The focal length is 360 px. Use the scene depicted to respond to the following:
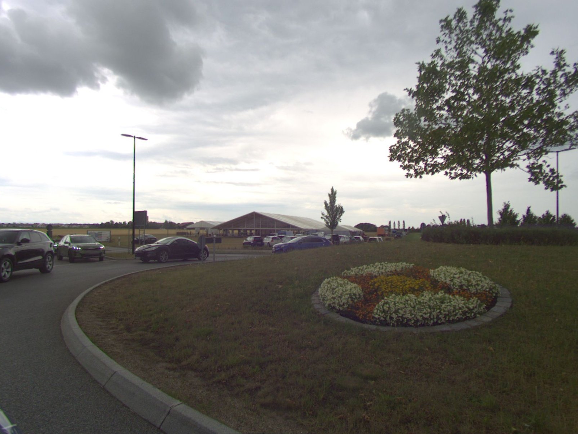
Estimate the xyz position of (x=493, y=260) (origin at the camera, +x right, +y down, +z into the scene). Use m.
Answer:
(4.02, 0.83, 7.41)

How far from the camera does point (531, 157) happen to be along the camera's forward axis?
13037mm

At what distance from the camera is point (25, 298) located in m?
8.06

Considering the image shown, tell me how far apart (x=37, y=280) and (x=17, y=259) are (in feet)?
3.38

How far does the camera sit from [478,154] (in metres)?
11.9

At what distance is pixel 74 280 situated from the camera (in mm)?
11597

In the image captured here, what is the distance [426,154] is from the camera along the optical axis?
39.8 feet

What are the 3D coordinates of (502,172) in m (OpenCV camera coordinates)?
(6.52, -1.32, 11.51)

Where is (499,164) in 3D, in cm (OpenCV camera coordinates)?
(594, -146, 1064)

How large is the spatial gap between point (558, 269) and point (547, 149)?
19.9ft

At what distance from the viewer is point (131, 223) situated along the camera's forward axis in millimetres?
25237

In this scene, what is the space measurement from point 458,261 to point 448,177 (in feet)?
17.7

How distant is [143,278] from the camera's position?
440 inches

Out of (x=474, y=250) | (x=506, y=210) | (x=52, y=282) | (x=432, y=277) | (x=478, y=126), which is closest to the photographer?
(x=432, y=277)

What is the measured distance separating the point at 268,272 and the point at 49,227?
34086 millimetres

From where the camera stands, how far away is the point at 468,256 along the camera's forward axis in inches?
313

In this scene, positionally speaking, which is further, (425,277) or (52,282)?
(52,282)

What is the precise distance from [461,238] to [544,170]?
275 centimetres

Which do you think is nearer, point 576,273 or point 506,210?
point 576,273

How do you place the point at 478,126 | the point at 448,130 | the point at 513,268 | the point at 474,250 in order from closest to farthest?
1. the point at 513,268
2. the point at 474,250
3. the point at 478,126
4. the point at 448,130

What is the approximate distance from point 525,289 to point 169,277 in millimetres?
9085

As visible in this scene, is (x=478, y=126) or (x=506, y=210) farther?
(x=506, y=210)

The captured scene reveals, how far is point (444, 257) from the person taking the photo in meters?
8.03
